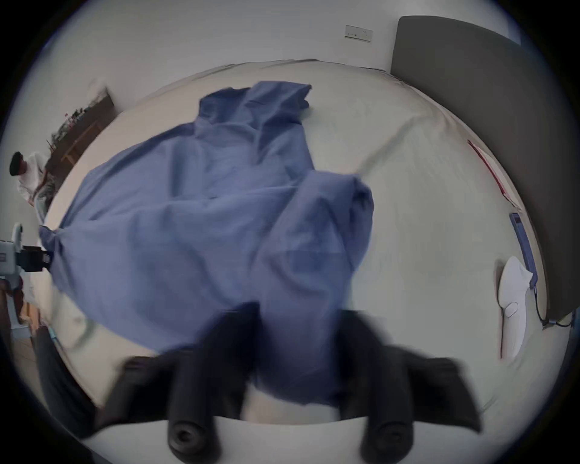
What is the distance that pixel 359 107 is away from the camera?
265mm

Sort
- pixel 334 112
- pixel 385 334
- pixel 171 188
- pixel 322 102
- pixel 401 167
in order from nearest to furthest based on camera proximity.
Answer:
pixel 385 334 → pixel 401 167 → pixel 171 188 → pixel 334 112 → pixel 322 102

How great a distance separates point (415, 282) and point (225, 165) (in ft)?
0.89

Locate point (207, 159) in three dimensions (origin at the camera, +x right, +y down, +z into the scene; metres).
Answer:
(-0.137, -0.120, 0.245)

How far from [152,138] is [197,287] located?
0.39 m

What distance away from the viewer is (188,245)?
0.18 metres

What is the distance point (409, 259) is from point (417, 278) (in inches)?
0.71

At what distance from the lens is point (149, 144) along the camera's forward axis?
0.28 meters

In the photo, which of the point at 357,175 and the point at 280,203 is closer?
the point at 357,175

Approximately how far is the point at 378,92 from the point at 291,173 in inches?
18.45

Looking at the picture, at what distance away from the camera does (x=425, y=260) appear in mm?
119

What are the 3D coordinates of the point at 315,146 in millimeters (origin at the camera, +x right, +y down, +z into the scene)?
(31, -104, 191)

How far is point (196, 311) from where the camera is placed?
0.16 metres

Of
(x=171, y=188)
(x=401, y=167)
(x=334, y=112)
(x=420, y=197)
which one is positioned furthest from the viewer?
(x=334, y=112)

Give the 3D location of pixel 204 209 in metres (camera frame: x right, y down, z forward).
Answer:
(-0.102, -0.027, 0.187)

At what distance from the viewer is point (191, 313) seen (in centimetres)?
15.5

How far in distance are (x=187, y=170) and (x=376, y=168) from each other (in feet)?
0.91

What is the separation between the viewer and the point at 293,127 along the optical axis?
0.27 m

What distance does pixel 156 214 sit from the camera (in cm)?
18.5

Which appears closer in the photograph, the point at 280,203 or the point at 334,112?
the point at 280,203

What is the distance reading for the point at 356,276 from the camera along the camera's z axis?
0.13m

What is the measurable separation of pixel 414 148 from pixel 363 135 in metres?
0.09

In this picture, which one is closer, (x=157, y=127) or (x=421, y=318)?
(x=421, y=318)
